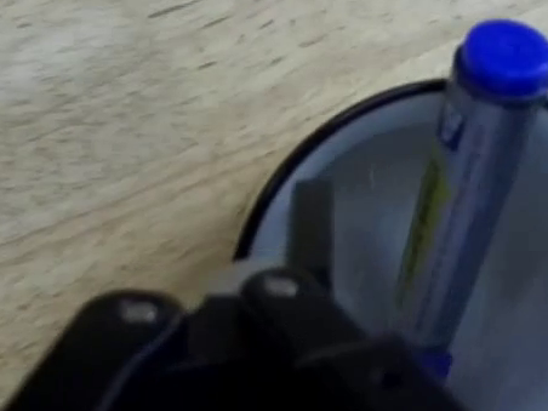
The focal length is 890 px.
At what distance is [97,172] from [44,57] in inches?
1.42

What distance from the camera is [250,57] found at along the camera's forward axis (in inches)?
10.25

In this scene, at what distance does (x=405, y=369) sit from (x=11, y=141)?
0.18 m

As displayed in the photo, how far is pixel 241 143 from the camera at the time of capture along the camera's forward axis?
261 mm

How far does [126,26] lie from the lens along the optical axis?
257 millimetres

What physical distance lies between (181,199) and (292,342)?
0.15 meters

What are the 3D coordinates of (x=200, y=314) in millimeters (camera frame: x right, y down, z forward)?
(-10, 15, 129)

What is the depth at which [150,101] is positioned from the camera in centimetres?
25.9

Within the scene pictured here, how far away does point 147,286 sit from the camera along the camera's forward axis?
262 mm

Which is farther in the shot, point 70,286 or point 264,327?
point 70,286

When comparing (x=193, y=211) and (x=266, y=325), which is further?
(x=193, y=211)

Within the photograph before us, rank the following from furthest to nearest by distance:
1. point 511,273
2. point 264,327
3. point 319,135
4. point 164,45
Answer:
1. point 164,45
2. point 511,273
3. point 319,135
4. point 264,327

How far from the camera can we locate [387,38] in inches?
10.36

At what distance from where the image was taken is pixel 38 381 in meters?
0.11

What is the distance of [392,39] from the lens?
0.26 meters

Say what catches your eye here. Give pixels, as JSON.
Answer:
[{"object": "marker", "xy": [474, 186]}]

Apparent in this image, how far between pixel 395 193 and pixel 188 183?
0.08 metres

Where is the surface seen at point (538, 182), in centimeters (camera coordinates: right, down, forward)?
(5.9, -0.5, 19.5)
